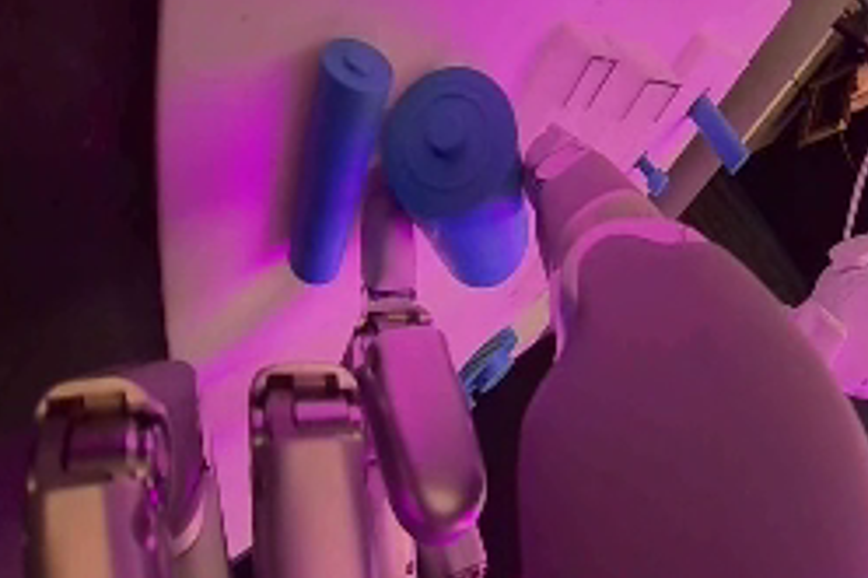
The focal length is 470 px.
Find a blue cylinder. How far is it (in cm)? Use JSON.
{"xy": [341, 159], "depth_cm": 8.9}
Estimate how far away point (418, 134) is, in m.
0.106
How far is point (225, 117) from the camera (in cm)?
7.7
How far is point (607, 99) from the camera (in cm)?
15.5
